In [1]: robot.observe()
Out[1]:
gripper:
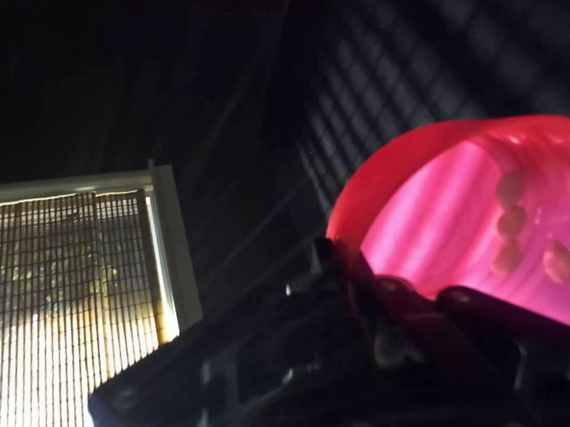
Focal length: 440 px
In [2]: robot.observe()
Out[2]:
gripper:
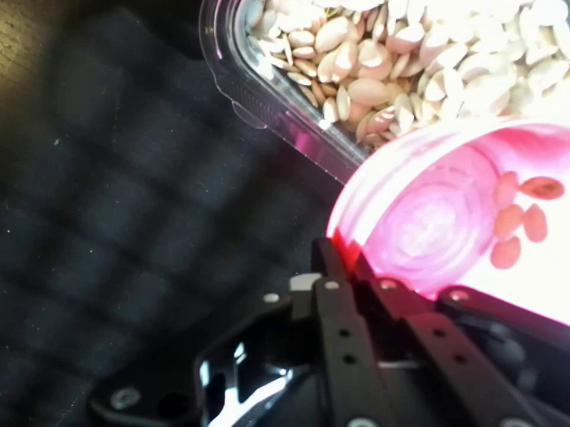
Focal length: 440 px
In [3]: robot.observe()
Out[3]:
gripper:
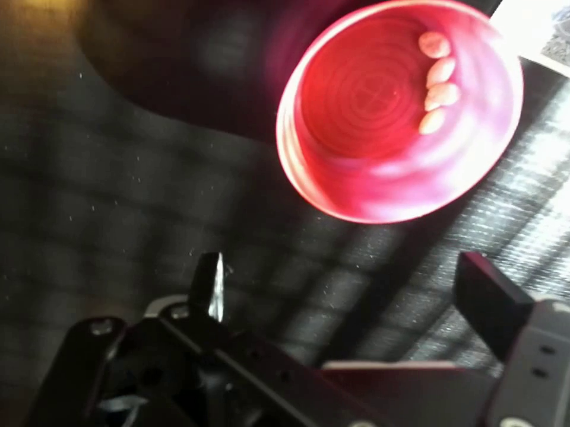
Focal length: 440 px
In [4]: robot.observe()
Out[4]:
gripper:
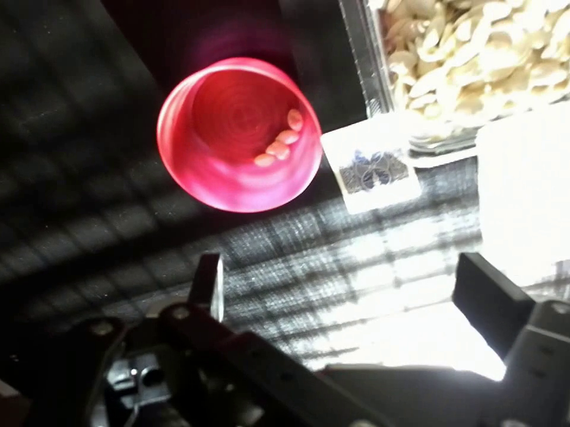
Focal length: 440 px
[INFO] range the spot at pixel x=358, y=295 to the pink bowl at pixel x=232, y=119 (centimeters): 25.5
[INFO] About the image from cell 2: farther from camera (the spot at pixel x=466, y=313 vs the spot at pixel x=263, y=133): spot at pixel x=263, y=133
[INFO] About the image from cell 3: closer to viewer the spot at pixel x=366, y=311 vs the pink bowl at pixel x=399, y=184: pink bowl at pixel x=399, y=184
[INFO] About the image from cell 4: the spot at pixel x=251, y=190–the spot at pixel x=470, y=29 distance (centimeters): 20.3
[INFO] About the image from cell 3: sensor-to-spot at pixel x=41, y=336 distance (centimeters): 38.0
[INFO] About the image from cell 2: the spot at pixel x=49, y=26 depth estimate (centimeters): 21.4
